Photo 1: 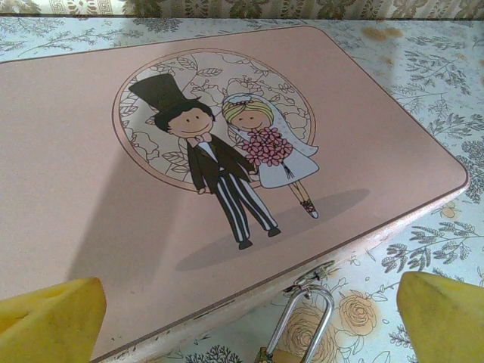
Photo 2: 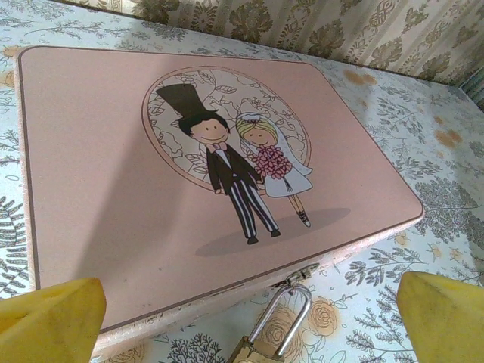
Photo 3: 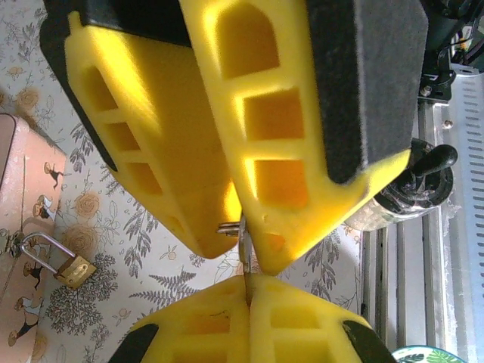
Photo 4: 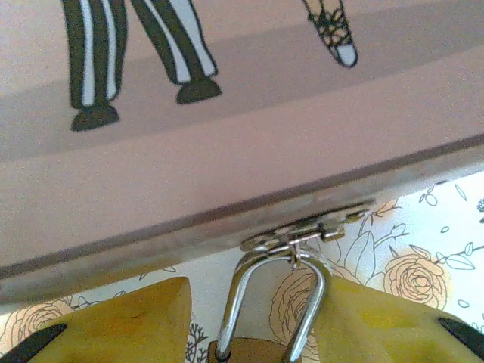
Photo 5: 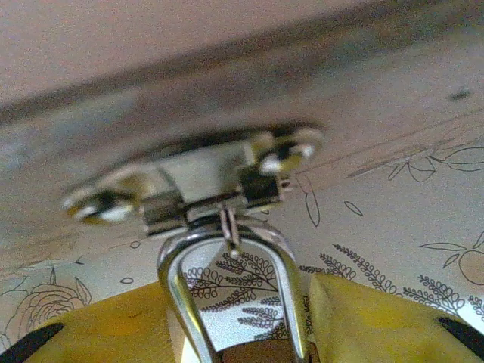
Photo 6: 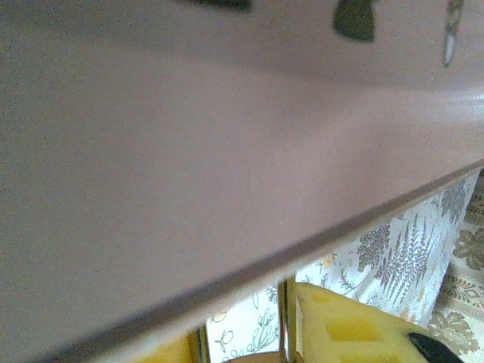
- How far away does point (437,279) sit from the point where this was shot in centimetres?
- Approximately 43.1 centimetres.
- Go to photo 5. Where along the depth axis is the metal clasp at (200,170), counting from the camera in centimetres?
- Approximately 5.4 centimetres.
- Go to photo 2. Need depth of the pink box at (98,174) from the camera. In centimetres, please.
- Approximately 14.5 centimetres.
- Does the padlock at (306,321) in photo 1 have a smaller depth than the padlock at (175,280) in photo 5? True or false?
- False.
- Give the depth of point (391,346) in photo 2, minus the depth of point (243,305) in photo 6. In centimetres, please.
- 8.4 centimetres.
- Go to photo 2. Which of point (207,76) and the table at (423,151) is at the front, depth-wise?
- Point (207,76).
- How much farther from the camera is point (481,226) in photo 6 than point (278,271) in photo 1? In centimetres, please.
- 37.2 centimetres.
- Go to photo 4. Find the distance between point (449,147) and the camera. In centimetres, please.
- Approximately 4.3 centimetres.
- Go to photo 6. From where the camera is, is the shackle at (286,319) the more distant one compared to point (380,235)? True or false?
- False.
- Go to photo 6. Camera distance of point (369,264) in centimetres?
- Approximately 25.5 centimetres.
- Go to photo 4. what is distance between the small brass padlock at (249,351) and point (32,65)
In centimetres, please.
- Approximately 9.4 centimetres.
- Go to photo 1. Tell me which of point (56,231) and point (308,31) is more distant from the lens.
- Point (308,31).
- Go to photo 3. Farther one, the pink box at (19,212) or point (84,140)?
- Point (84,140).
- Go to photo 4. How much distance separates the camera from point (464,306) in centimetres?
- Approximately 11.8 centimetres.
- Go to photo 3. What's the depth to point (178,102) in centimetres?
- Approximately 7.1 centimetres.
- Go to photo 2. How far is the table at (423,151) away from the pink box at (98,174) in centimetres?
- Approximately 45.4 centimetres.
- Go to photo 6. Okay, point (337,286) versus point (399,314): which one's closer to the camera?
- Point (337,286).
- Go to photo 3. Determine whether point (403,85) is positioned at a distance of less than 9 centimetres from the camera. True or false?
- True.
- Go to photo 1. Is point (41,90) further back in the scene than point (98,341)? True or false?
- True.
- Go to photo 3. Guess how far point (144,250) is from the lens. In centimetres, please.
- Approximately 32.0 centimetres.
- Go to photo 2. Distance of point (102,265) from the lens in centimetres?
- Approximately 12.2 centimetres.
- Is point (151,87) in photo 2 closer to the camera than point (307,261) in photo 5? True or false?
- False.
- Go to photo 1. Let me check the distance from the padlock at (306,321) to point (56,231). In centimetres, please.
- Approximately 15.9 centimetres.
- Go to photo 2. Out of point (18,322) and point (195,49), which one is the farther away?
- Point (195,49).
